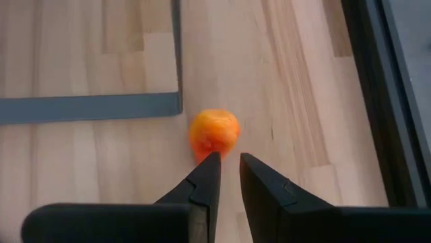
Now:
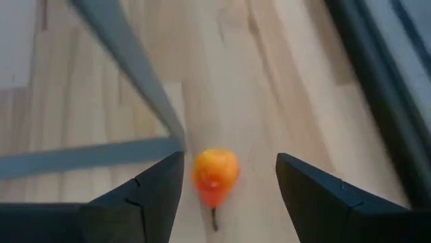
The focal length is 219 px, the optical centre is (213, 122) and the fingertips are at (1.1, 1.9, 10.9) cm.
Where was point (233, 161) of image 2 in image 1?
[234, 124]
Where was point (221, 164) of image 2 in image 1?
[222, 126]
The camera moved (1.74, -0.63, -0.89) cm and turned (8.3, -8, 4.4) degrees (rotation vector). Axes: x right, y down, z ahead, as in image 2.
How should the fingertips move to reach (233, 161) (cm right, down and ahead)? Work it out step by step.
Match in image 1: (234, 124)
Lens distortion: small
With the camera's turn undone = (234, 124) rotated by (-8.3, 8, -4.4) degrees = (267, 154)
Disparity in x = 267 − 233 = 34 px
Pixels from centre = 267 − 213 = 54 px
Depth = (focal length × move right − pixels from centre × move ahead) ÷ disparity = (219 × 1.74 − 54 × (-0.89)) ÷ 34 = (381.06 − (-48.06)) ÷ 34 = 429.12 ÷ 34 = 12.6 cm
Right of the camera = (x − centre x) × depth ÷ focal length = (233 − 213) × 12.6 ÷ 219 = 1.2 cm
Down from the camera = (y − centre y) × depth ÷ focal length = (161 − 122) × 12.6 ÷ 219 = 2.2 cm
From the fingertips = (right, down, depth) − fingertips = (1.2, 2.2, 12.6) − (1.1, 1.9, 10.9) = (0.1, 0.3, 1.7) cm
Between the fingers? maybe
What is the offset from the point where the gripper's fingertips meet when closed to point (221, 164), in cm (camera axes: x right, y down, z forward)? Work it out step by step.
Match in image 1: (222, 126)
Lens distortion: small
With the camera's turn undone = (222, 126) rotated by (-8.3, 8, -4.4) degrees = (255, 156)
Disparity in x = 255 − 221 = 34 px
Pixels from centre = 255 − 213 = 42 px
Depth = (focal length × move right − pixels from centre × move ahead) ÷ disparity = (219 × 1.74 − 42 × (-0.89)) ÷ 34 = (381.06 − (-37.38)) ÷ 34 = 418.44 ÷ 34 = 12.3 cm
Right of the camera = (x − centre x) × depth ÷ focal length = (221 − 213) × 12.3 ÷ 219 = 0.4 cm
Down from the camera = (y − centre y) × depth ÷ focal length = (164 − 122) × 12.3 ÷ 219 = 2.4 cm
From the fingertips = (right, down, depth) − fingertips = (0.4, 2.4, 12.3) − (1.1, 1.9, 10.9) = (-0.7, 0.5, 1.4) cm
Between the fingers? maybe
